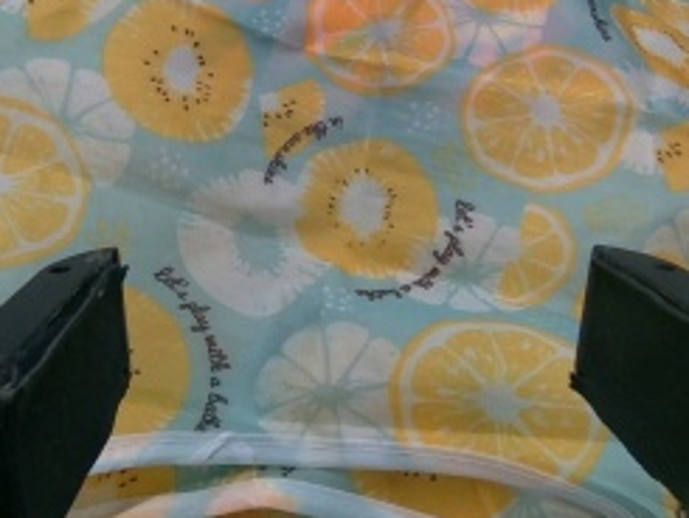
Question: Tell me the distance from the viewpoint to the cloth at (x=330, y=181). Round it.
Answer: 9 inches.

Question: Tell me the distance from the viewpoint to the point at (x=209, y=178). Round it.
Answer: 8 inches.

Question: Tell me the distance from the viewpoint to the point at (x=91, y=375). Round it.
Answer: 3 inches.

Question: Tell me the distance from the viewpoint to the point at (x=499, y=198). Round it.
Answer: 9 inches.

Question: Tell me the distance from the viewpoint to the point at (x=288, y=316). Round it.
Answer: 8 inches.

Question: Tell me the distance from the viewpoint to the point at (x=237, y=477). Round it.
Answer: 7 inches.

